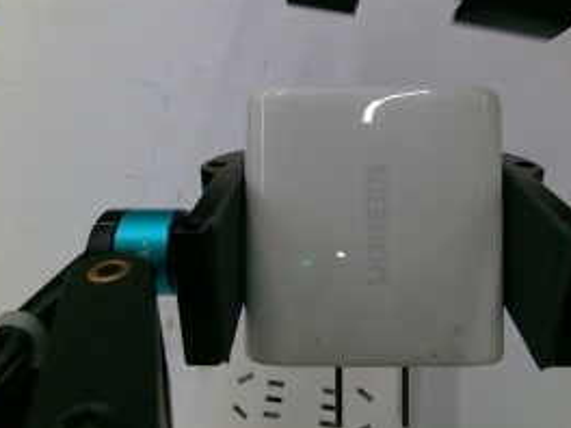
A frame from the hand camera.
To grasp the white UGREEN charger, the gripper must open about 4.0 centimetres.
Seen from the camera, the white UGREEN charger lies at a depth of 7.4 centimetres.
